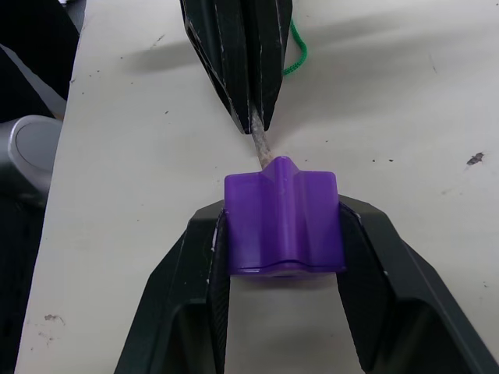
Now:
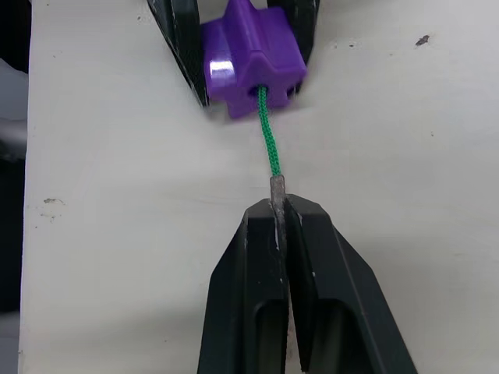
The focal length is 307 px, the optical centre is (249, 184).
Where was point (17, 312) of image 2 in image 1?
out of view
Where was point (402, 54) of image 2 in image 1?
[450, 176]
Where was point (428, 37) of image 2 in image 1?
[482, 155]
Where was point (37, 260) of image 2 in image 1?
out of view
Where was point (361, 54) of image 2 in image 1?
[401, 172]
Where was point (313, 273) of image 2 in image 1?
on the gripper
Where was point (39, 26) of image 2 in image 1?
[72, 116]
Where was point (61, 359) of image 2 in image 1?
out of view
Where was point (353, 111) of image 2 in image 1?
hidden
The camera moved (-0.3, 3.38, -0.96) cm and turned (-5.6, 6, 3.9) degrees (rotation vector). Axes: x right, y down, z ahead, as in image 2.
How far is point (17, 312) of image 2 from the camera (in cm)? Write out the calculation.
In image 1: out of view, so can't triangulate
Depth by eye: about 9.4 cm
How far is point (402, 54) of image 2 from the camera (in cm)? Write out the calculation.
In image 1: (450, 176)
Lens distortion: small
Corrected for the turn = (450, 176) rotated by (5.6, -6, -3.9) degrees = (407, 135)
Parallax in y = 135 - 54 = 81 px
Pixels from centre = 135 - 184 = -49 px
Depth = (focal length * move down - pixels from centre * move ahead) / parallax = (307 * 3.38 - (-49) * (-0.96)) / 81 = (1037.66 - 47.04) / 81 = 990.62 / 81 = 12.2 cm
